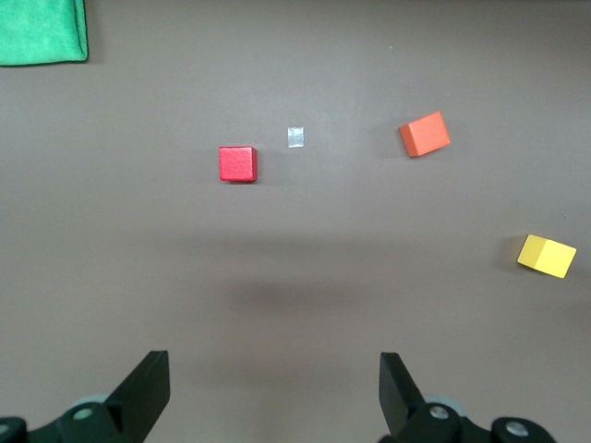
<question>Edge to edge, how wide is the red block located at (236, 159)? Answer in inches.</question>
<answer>2.1 in</answer>
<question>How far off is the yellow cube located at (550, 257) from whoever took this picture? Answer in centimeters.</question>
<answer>53.9 cm</answer>
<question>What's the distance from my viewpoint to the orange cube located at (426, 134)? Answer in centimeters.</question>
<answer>51.2 cm</answer>
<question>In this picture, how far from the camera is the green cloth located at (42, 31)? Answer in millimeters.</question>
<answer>514 mm</answer>
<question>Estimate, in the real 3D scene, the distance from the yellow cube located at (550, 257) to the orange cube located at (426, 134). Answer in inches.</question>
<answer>10.7 in</answer>
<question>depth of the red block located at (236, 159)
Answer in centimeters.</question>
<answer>52.2 cm</answer>
